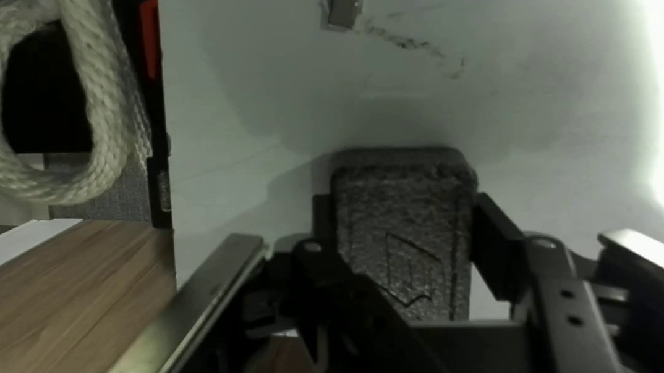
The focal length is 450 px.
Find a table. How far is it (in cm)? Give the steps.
Position in the image: (238, 64)
Endpoints: (166, 117), (658, 91)
Apparent size = √((658 − 166)² + (117 − 91)²) = 493 px
Real size ≈ 18.7 cm
Distance = focal length × real size ÷ apparent size = 450 × 18.7 ÷ 493 = 17.1 cm
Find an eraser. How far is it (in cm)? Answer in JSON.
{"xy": [405, 246], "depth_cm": 16.1}
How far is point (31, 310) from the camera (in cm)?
73.6
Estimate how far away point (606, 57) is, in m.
0.164
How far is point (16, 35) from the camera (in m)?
0.229
